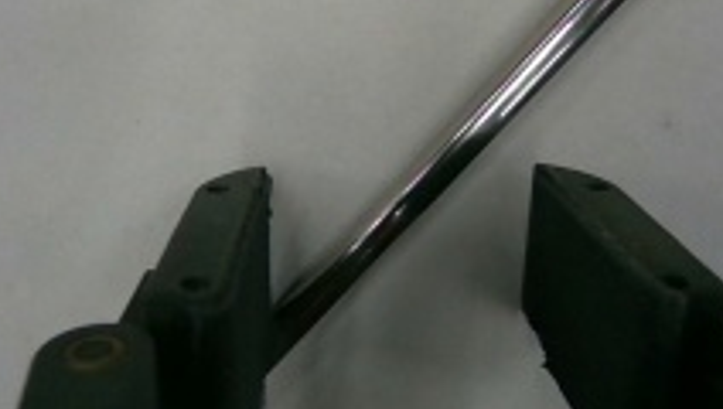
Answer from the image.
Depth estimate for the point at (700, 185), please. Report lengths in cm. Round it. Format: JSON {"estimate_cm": 11}
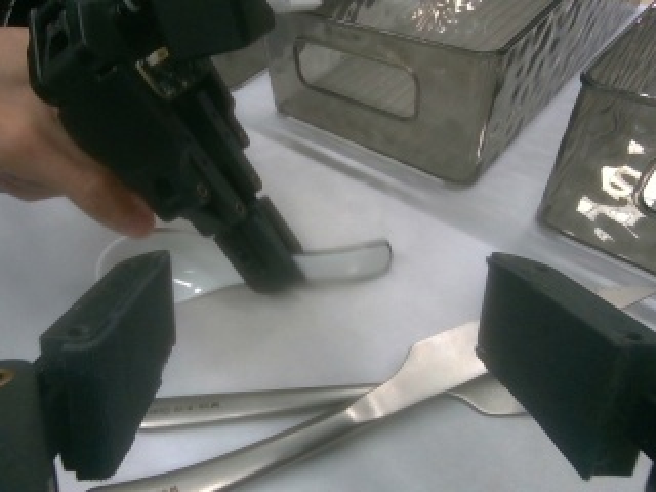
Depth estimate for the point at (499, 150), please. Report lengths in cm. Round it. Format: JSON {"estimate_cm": 26}
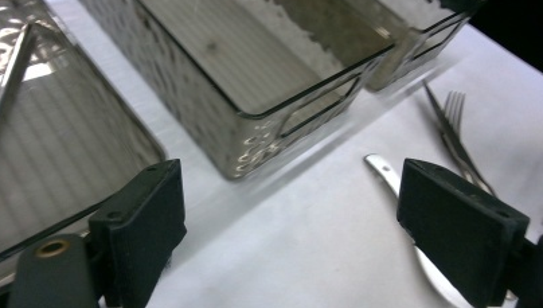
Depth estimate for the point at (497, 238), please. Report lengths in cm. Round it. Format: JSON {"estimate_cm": 6}
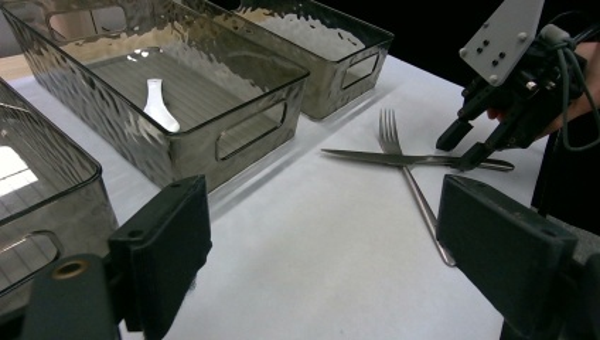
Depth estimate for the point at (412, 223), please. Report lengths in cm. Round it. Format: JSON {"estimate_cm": 28}
